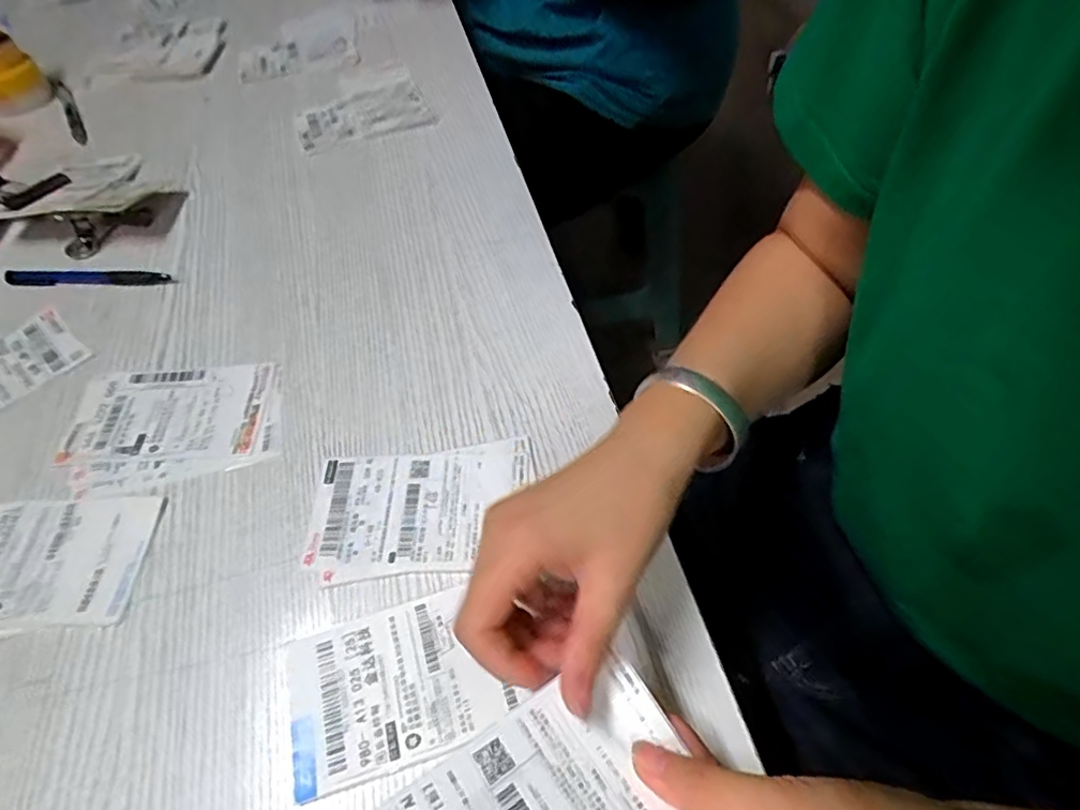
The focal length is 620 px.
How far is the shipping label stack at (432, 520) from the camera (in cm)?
36.9
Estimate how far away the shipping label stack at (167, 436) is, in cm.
41.6
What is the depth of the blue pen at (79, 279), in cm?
50.1
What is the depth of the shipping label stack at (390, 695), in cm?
31.2
